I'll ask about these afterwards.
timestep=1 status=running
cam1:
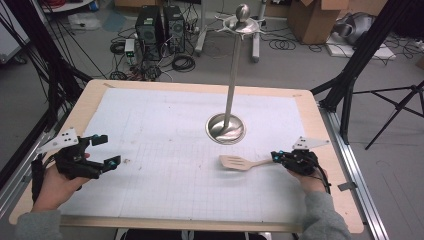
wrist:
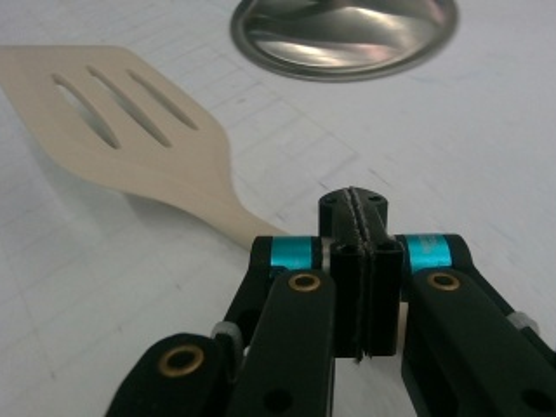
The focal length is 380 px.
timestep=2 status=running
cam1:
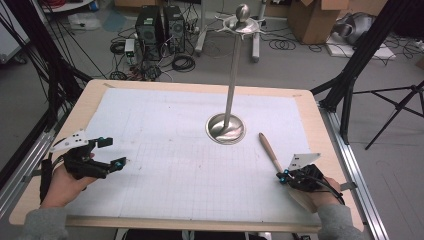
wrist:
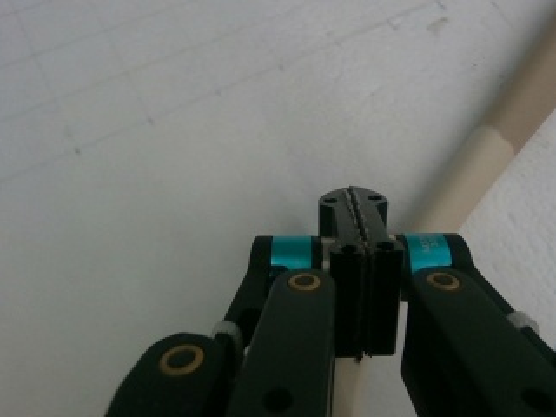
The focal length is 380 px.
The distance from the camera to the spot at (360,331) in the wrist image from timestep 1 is 3.0 in.
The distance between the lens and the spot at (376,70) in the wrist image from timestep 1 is 7.9 in.
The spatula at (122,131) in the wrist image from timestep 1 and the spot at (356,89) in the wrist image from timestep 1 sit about 4.6 in from each other.
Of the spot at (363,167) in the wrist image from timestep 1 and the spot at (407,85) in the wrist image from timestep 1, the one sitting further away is the spot at (407,85) in the wrist image from timestep 1.
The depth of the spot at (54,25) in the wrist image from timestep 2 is 5.4 in.
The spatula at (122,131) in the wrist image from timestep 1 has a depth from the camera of 6.5 in.
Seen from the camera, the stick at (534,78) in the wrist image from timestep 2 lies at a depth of 5.2 in.
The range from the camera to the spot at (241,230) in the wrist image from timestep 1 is 5.9 in.
